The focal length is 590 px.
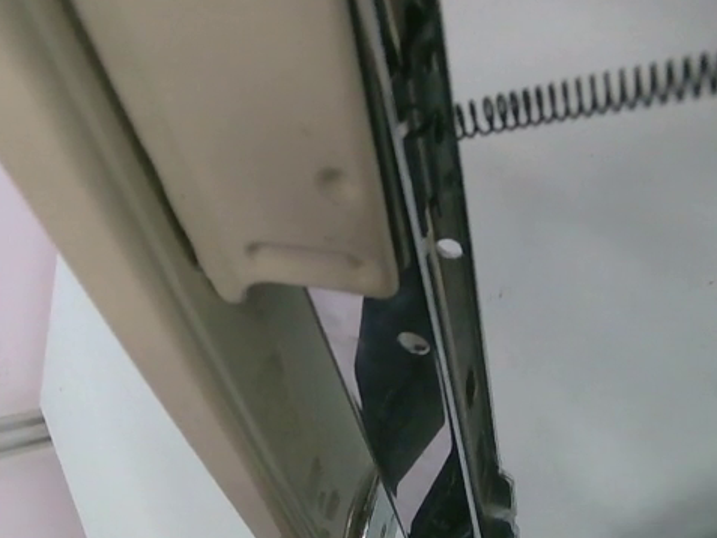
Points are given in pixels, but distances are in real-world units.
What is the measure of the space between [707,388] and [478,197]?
0.248 feet

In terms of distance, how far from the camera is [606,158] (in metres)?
0.140

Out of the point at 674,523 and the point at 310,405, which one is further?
the point at 674,523

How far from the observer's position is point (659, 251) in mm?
136

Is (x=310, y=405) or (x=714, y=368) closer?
(x=310, y=405)

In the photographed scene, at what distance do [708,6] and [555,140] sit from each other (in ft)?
0.141

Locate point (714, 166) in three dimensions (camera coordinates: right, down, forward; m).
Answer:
(0.075, -0.022, 0.123)

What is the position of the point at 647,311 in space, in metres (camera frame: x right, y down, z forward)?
(0.070, 0.010, 0.142)

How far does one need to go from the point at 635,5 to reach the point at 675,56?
0.048 feet

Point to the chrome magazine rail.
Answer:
(450, 350)

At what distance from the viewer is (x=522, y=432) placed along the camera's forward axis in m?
0.181

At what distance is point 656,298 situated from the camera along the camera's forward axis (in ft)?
0.458

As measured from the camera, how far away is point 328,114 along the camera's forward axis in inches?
1.68

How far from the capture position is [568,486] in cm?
17.3

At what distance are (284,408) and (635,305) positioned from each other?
0.354 ft

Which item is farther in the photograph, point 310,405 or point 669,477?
point 669,477

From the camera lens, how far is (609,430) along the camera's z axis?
15.8cm

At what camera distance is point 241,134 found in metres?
0.044
